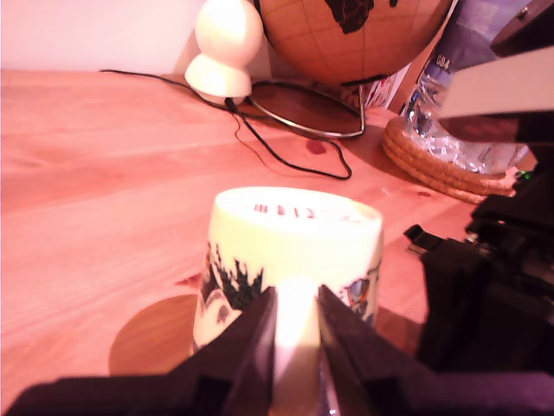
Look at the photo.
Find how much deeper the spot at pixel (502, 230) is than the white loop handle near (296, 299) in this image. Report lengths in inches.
2.5 inches
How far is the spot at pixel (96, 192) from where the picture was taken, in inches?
10.6 inches
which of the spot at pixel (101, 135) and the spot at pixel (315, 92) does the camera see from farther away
the spot at pixel (315, 92)
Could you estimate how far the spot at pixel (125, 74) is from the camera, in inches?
18.1 inches
